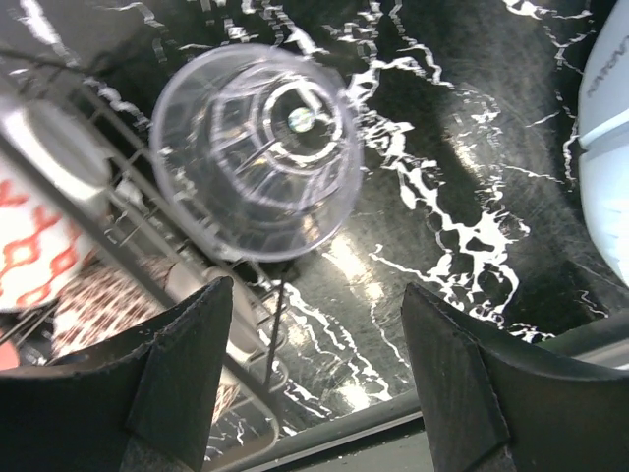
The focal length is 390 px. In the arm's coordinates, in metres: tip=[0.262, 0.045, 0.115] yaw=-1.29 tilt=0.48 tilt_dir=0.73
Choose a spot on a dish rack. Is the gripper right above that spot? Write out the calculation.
Dish rack: pixel (144, 218)
Going straight down, the gripper lands at: (352, 200)
Gap right in the picture: about -0.150 m
Gap up in the picture: about -0.023 m
Picture right, in the arm's axes = (cos(yaw), sin(yaw)) = (cos(-1.29), sin(-1.29)) = (0.277, -0.961)
Picture up, in the arm's axes = (-sin(yaw), cos(yaw)) = (0.961, 0.277)
Move = gap right * picture right + gap up * picture up = -0.150 * (0.277, -0.961) + (-0.023) * (0.961, 0.277) = (-0.064, 0.138) m
Target = tip + move = (0.262, 0.045) + (-0.064, 0.138) = (0.198, 0.183) m
Length of the move = sqrt((-0.064)^2 + 0.138^2) = 0.152 m
Lined up (within 0.02 m)? 0.152 >= 0.02, so no
